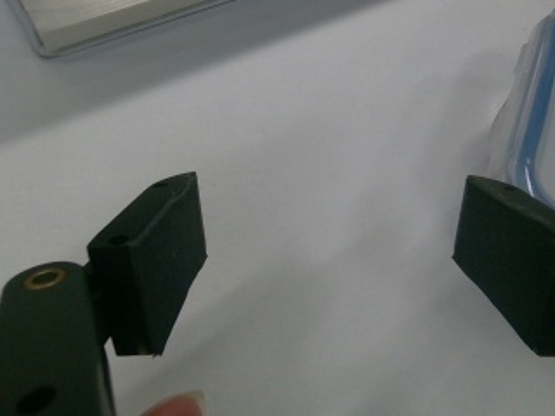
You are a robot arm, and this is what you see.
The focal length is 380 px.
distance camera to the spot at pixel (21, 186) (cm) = 15
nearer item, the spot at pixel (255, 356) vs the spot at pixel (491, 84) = spot at pixel (255, 356)
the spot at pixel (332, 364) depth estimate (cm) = 12
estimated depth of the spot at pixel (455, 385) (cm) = 12
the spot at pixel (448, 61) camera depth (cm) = 20
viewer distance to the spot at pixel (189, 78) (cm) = 19
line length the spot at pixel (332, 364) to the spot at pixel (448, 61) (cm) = 17
